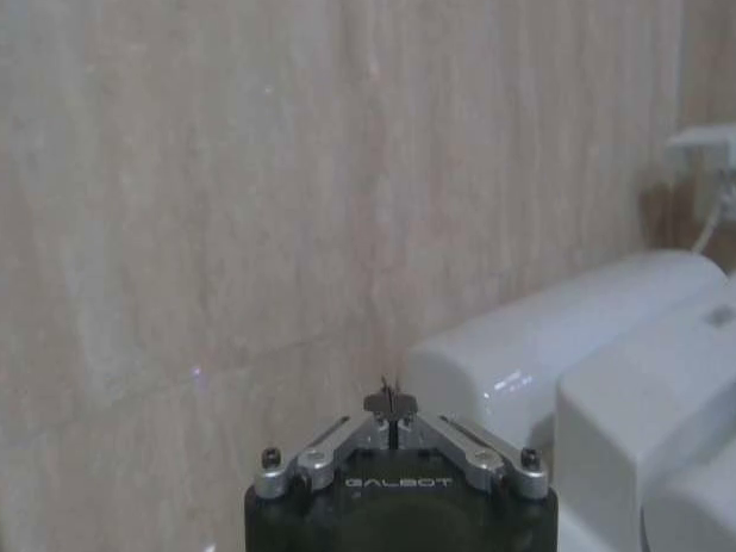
1. Need to know the nearer one: the spot at column 401, row 19 or the spot at column 157, row 19.
The spot at column 157, row 19
2. The spot at column 661, row 217 and the spot at column 535, row 345: which is further from the camera?
The spot at column 661, row 217
3. Tell me the distance from the viewpoint to the spot at column 541, row 198. Use centimetres.
56.2 centimeters
4. Quick one: depth of the spot at column 148, row 229 (centimetres)?
32.5 centimeters
5. What's the camera depth reading for the spot at column 45, row 500 (centimetres)?
30.2 centimeters
